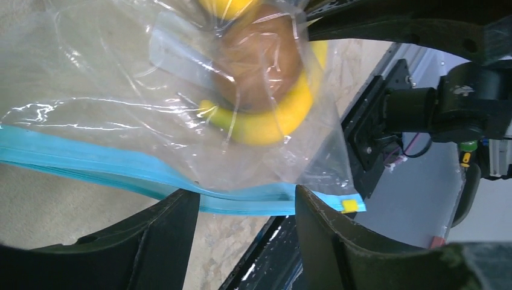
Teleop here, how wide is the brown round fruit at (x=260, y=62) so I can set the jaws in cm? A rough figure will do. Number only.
6
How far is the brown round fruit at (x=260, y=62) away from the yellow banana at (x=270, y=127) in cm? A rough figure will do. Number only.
5
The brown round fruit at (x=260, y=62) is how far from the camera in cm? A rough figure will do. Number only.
19
